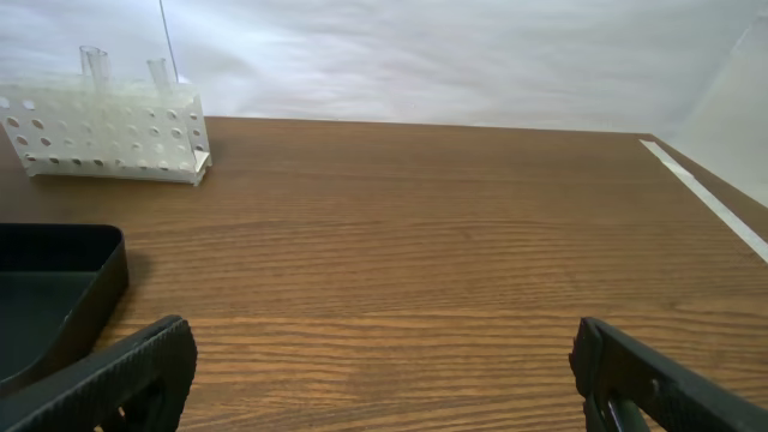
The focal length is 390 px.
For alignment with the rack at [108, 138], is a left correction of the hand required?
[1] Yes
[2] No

1

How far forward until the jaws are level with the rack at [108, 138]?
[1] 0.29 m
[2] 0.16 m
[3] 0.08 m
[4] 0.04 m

1

